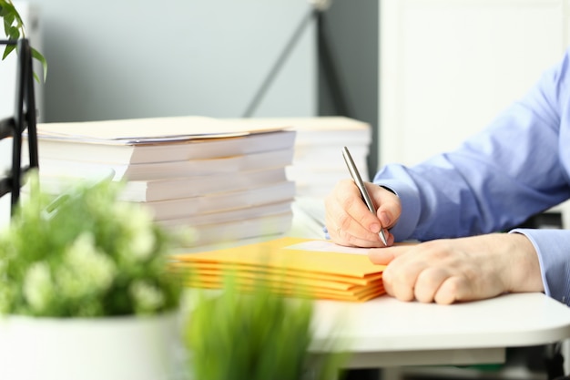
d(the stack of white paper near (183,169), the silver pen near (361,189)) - 0.24 m
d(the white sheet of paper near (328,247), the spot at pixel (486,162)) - 0.51 m
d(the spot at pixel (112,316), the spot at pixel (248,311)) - 0.11 m
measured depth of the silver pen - 1.67 m
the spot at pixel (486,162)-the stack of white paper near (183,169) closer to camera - the stack of white paper near (183,169)
